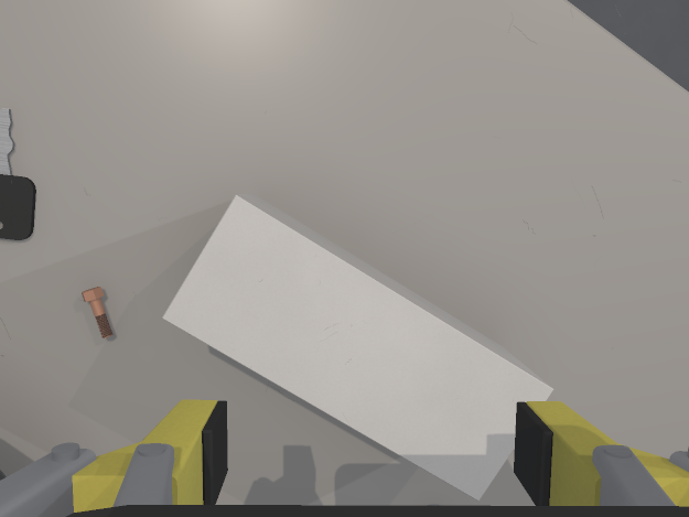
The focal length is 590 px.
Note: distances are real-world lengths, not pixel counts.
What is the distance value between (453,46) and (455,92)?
0.02 metres

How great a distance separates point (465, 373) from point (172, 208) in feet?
0.46

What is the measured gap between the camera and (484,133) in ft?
0.85

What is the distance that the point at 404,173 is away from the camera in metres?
0.26

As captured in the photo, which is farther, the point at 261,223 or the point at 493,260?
the point at 493,260

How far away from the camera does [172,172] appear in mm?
253

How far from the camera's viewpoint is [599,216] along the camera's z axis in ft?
0.88

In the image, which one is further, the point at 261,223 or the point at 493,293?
the point at 493,293

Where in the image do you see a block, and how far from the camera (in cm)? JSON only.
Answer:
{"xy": [355, 344], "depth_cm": 20.7}

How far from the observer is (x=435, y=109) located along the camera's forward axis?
0.26m

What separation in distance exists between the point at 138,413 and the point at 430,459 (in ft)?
0.44

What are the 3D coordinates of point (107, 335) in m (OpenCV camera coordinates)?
(-0.103, 0.034, 0.254)

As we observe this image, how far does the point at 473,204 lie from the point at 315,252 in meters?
0.09

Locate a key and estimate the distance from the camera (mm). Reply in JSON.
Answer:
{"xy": [1, 192], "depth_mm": 247}

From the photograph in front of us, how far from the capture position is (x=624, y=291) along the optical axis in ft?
0.89

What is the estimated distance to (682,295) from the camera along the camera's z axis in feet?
0.90

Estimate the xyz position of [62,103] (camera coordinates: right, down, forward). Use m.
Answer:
(-0.120, -0.066, 0.247)

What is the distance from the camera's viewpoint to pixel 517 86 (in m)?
0.26

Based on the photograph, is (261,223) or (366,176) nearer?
(261,223)

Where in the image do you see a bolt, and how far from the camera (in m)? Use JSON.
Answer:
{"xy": [98, 310], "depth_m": 0.252}
